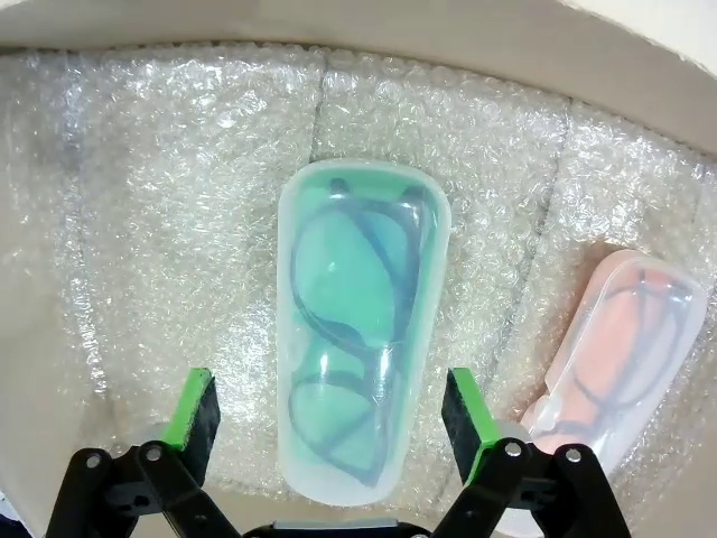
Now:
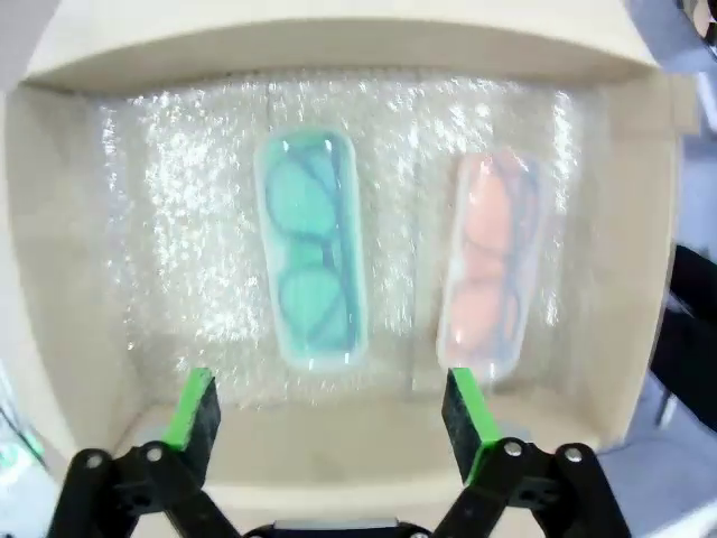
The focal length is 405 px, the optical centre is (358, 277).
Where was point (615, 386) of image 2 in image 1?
out of view
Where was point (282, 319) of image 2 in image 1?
[290, 420]
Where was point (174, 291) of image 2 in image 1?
[150, 345]
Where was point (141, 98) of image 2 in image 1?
[126, 64]
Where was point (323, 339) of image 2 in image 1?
[340, 454]
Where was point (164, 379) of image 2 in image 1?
[134, 432]
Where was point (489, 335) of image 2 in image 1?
hidden
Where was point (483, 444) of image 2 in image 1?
on the gripper
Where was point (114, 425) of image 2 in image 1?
hidden
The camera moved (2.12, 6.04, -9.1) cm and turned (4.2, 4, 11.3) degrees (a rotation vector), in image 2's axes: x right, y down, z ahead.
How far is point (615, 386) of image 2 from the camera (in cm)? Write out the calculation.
Match in image 1: out of view, so can't triangulate
Depth ≈ 22.4 cm
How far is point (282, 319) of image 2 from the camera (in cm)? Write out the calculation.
Match in image 1: (290, 420)
Lens distortion: too large to triangulate
Depth ≈ 27.0 cm
